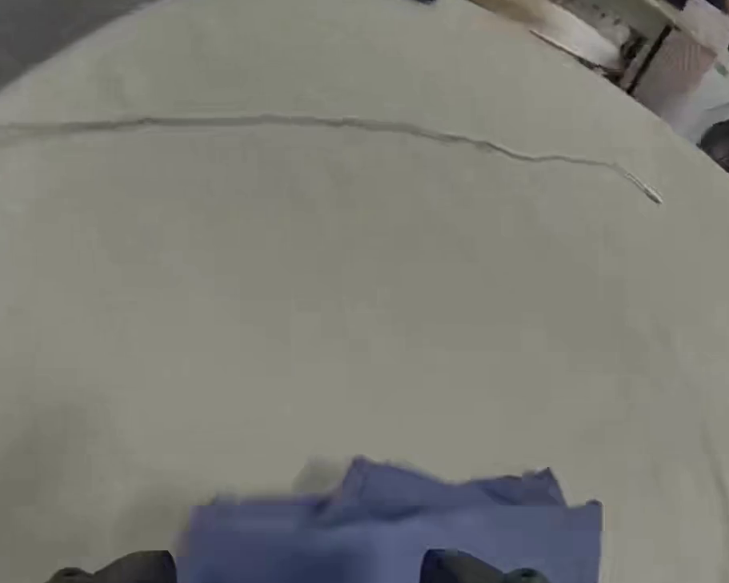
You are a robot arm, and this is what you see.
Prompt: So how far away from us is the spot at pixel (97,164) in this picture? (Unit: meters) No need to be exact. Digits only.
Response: 0.29

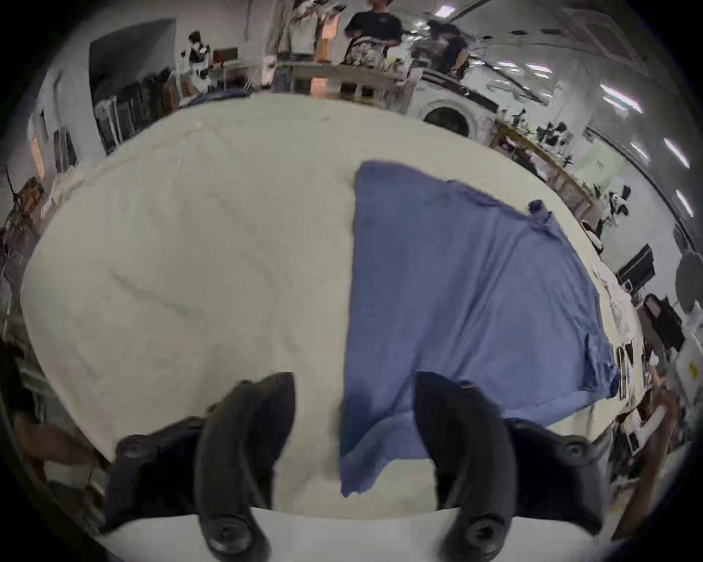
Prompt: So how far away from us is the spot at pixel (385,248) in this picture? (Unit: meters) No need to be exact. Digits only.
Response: 0.23

